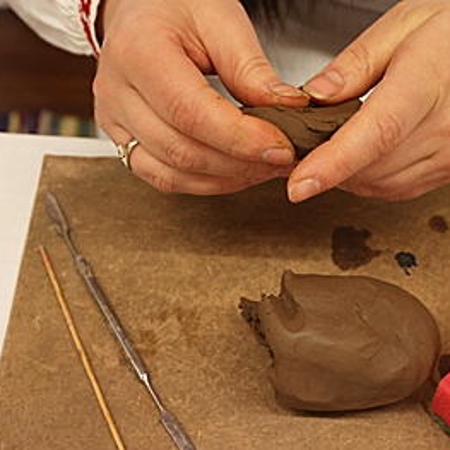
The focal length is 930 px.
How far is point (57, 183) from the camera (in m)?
0.519
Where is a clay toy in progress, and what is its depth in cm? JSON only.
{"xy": [344, 341], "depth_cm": 42.4}
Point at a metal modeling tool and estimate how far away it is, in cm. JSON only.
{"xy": [124, 339], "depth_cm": 45.9}
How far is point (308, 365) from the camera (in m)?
0.426
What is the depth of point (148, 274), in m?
0.486
